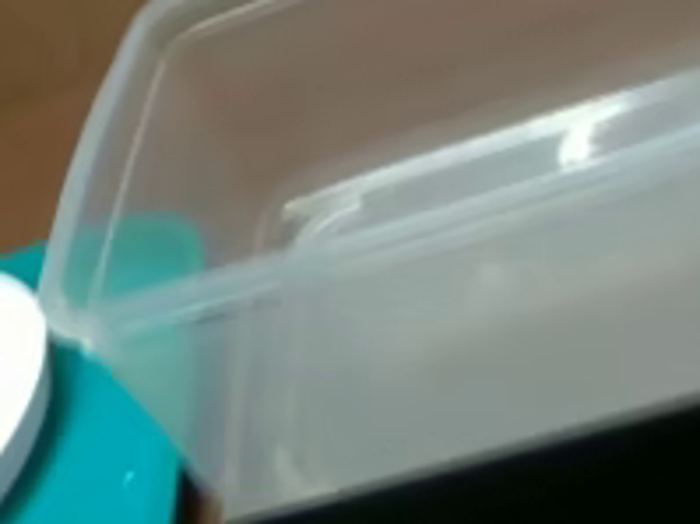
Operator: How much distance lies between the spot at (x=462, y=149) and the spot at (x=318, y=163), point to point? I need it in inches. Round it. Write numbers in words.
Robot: two inches
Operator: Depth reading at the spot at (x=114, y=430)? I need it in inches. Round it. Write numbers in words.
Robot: fifteen inches
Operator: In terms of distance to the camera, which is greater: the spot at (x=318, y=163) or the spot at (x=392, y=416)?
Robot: the spot at (x=318, y=163)
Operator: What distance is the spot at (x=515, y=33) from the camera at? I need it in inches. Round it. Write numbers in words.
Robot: sixteen inches
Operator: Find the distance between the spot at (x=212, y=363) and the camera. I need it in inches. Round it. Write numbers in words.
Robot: eleven inches
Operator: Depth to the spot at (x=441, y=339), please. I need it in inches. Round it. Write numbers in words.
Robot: eleven inches
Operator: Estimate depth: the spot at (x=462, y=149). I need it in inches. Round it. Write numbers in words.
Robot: seventeen inches
